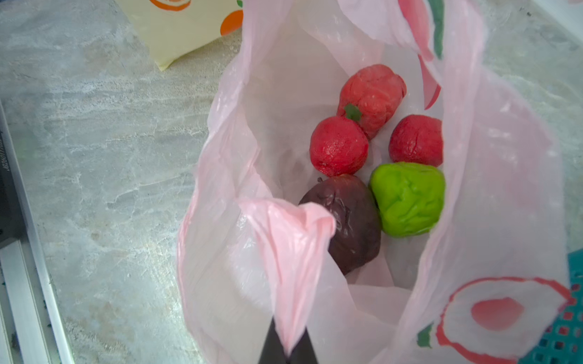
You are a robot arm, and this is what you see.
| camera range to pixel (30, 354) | 0.220 meters |
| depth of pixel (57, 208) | 0.263 meters |
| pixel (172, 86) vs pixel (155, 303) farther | pixel (172, 86) |
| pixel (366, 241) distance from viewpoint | 0.201 meters |
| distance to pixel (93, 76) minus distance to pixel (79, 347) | 0.095 meters |
